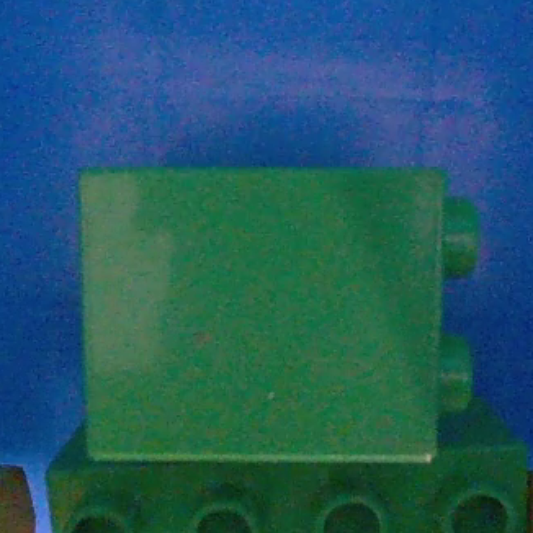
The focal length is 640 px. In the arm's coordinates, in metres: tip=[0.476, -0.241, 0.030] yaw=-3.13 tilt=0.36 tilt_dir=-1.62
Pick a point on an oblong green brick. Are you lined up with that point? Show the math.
Oblong green brick: at (290, 532)
Spot straight below the gripper: (266, 504)
Error right in the picture ≈ 0.003 m
Error up in the picture ≈ 0.003 m
Picture right, in the arm's axes = (cos(yaw), sin(yaw)) = (cos(-3.13), sin(-3.13)) = (-1.000, -0.012)
Picture up, in the arm's axes = (-sin(yaw), cos(yaw)) = (0.012, -1.000)
Move = error right * picture right + error up * picture up = 0.003 * (-1.000, -0.012) + 0.003 * (0.012, -1.000) = (-0.003, -0.003) m
Goal = tip + move = (0.476, -0.241) + (-0.003, -0.003) = (0.473, -0.244) m
Distance to move = sqrt((-0.003)^2 + (-0.003)^2) = 0.004 m
Lined up (within 0.02 m)? 0.004 < 0.02, so yes
